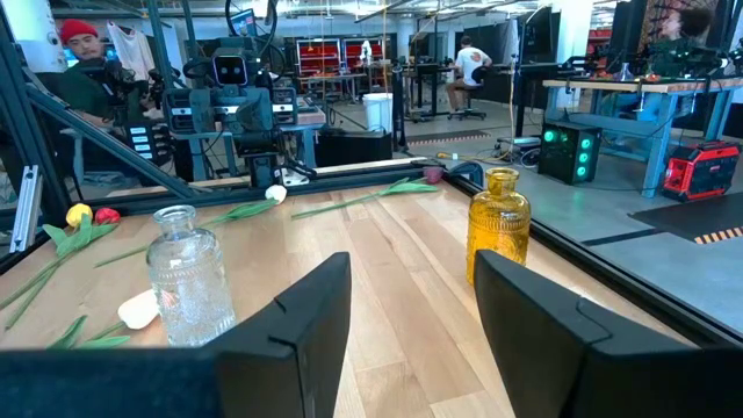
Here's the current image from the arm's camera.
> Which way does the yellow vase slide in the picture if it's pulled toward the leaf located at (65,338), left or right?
Left.
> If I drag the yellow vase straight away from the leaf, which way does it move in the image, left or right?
Right.
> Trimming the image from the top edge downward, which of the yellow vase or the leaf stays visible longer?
The leaf.
